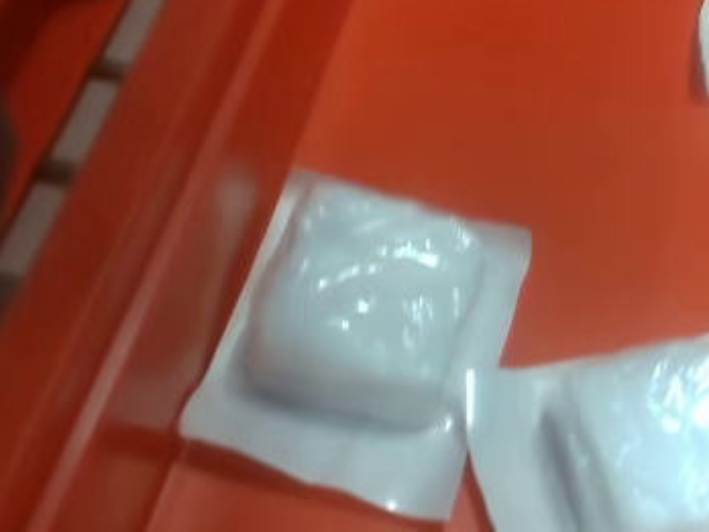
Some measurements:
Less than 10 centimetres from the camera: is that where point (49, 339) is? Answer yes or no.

no

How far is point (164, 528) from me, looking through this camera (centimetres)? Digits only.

29.4

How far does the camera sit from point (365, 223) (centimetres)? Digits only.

31.0

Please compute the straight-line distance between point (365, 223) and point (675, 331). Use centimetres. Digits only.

8.8

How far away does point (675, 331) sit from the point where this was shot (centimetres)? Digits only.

32.5

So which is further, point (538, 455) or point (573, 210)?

point (573, 210)

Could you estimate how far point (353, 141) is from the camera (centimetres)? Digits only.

36.0

